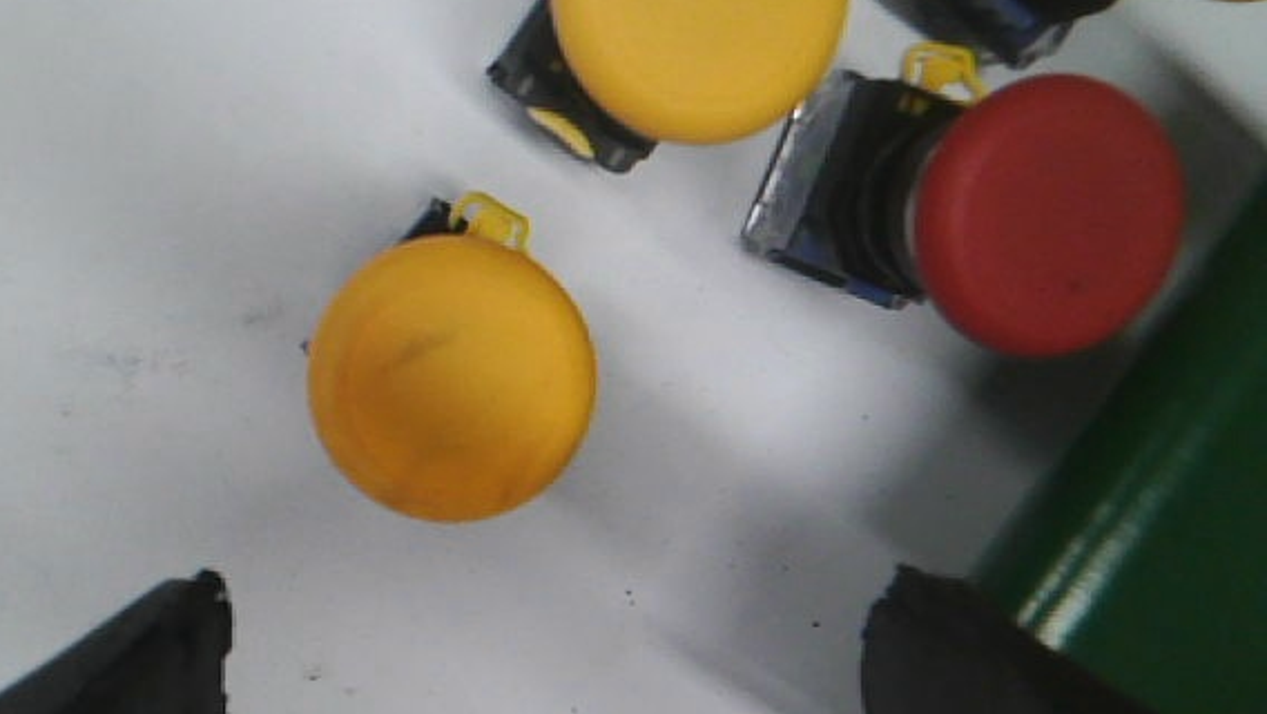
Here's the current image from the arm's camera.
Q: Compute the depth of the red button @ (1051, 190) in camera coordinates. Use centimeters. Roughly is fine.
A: 15 centimeters
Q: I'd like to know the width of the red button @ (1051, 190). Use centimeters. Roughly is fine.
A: 4 centimeters
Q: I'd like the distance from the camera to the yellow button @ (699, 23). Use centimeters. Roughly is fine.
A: 14 centimeters
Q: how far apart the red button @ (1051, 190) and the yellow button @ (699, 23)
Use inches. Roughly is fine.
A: 2 inches
